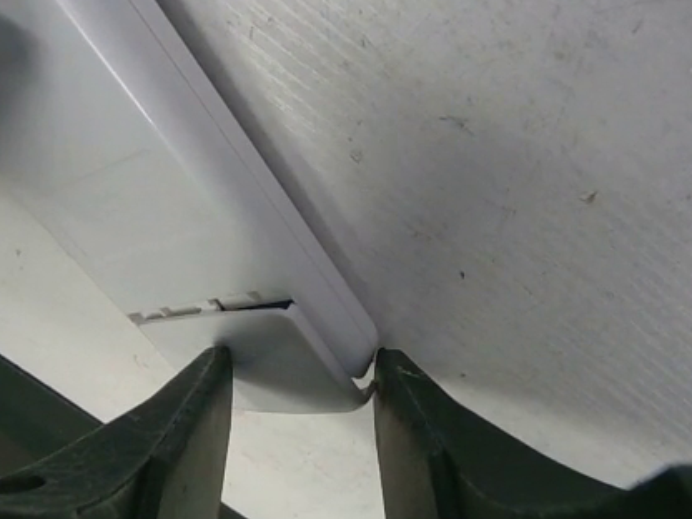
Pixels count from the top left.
Operator: Say which is more distant from the camera: pixel (686, 401) or pixel (593, 110).
Robot: That's pixel (686, 401).
Operator: How far back from the lens is pixel (533, 2) in cm?
Robot: Approximately 9.2 cm.
Operator: In this picture, how far from the camera is pixel (606, 386) in cm?
Robot: Approximately 13.4 cm.
